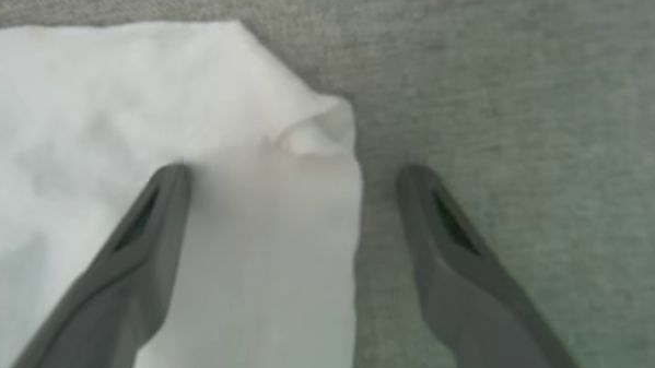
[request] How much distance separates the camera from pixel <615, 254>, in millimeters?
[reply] 97 millimeters.
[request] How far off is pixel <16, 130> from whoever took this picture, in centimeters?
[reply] 9.9 centimeters.
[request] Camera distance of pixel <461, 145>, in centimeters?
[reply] 9.6 centimeters.
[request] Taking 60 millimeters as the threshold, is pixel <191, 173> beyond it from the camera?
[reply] Yes.
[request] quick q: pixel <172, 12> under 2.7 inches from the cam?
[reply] No.
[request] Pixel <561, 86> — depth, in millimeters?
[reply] 93 millimeters.
